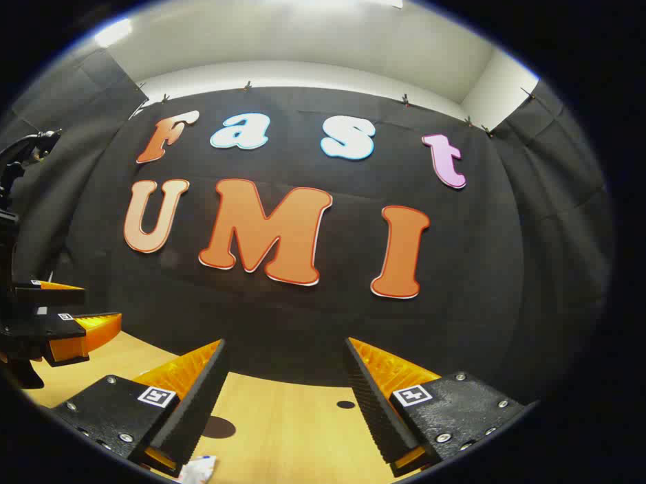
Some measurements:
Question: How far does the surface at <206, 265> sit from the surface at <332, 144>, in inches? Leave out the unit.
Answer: 23.5

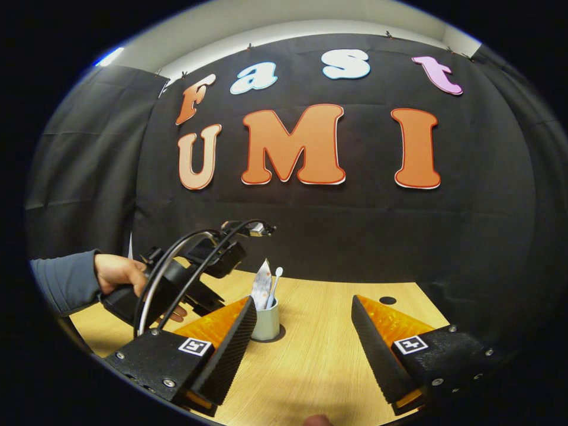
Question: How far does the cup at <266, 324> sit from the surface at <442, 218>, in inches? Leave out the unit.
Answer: 23.5

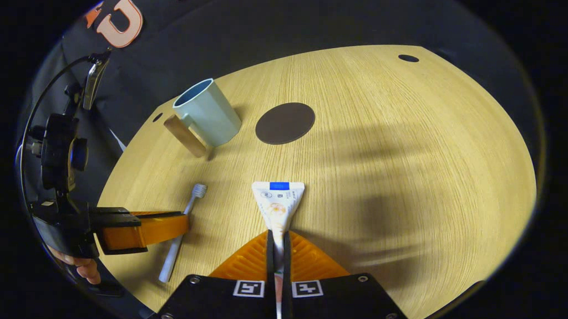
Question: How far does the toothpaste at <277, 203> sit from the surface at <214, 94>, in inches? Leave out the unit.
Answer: 7.5

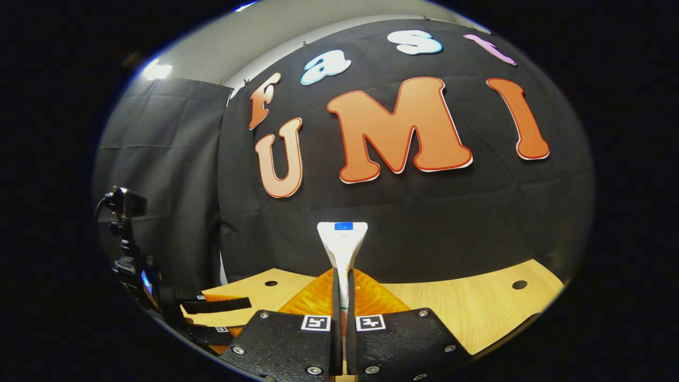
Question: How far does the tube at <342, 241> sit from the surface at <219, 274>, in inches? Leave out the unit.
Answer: 36.9

